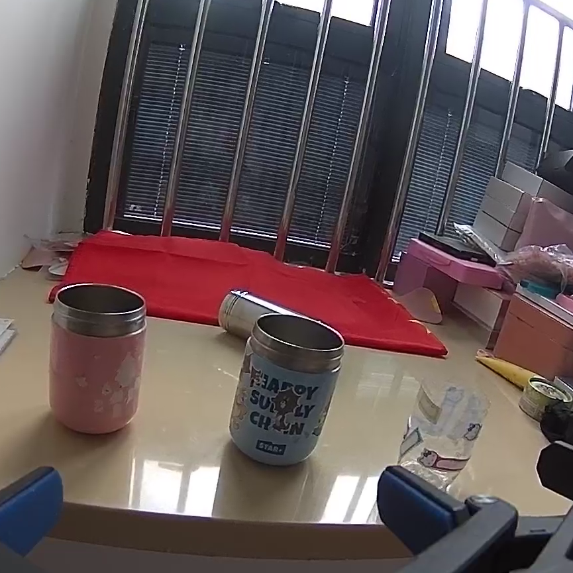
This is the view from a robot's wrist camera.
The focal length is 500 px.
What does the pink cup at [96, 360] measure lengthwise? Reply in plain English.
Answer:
The length of the pink cup at [96, 360] is about 13.4cm.
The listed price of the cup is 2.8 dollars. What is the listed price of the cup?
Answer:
The listed price of the cup is 2.8 dollars.
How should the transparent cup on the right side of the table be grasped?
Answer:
It should be grasped gently around its sides with light, even pressure to avoid deforming or tipping it.
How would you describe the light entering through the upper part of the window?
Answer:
The light there is very bright, leaving the upper panes overexposed and almost entirely white.
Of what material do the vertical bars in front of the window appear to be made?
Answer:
Shiny metal
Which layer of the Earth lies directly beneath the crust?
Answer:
The mantle lies directly beneath the Earth's crust.
